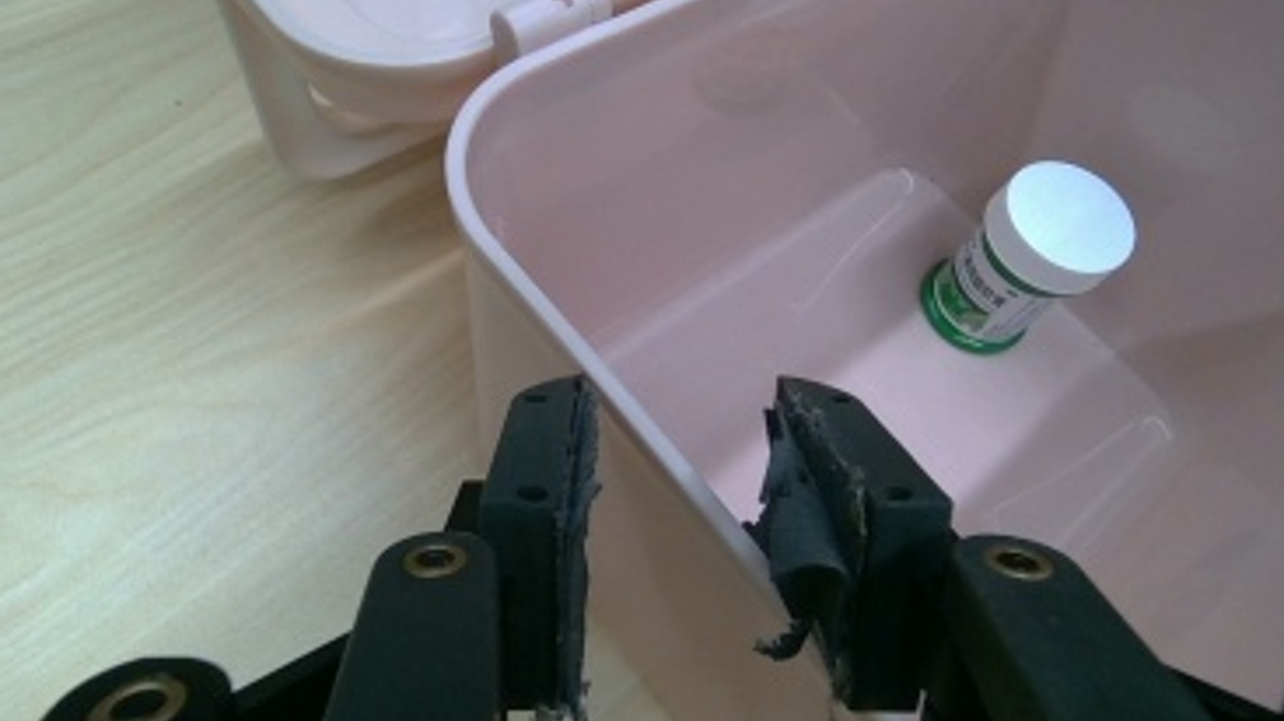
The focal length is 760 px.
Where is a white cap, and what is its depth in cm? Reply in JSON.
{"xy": [1061, 225], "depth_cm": 21.9}
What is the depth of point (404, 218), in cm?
25.6
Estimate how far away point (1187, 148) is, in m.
0.221
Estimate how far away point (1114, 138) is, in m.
0.234
